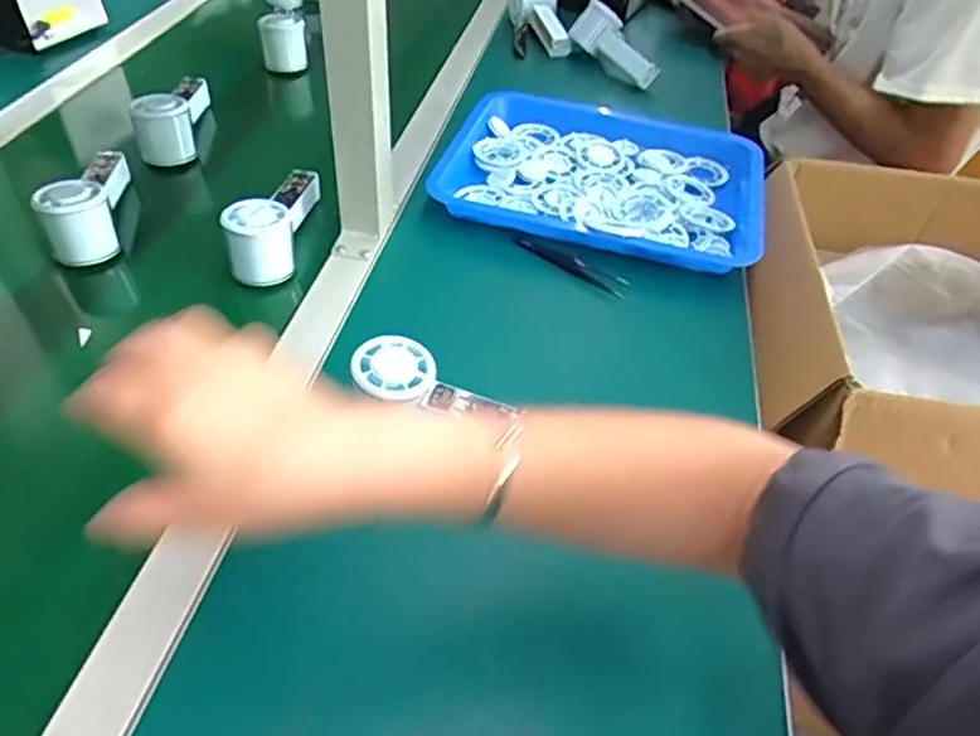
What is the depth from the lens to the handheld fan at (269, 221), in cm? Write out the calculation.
Edge pixels: (288, 173), (288, 279)
Physical size across the line of sight ~ 9.7 cm
Size in the image = 279 - 173 = 106 px
Focal length ~ 700 px
Distance = focal length * physical size / size in the image = 700 * 9.7 / 106 = 64.1 cm
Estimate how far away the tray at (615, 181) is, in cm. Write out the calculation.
Edge pixels: (435, 164), (765, 232)
Physical size across the line of sight ~ 35.6 cm
Size in the image = sqrt((765 - 435)**2 + (232 - 164)**2) = 337 px
Distance = focal length * physical size / size in the image = 700 * 35.6 / 337 = 73.9 cm
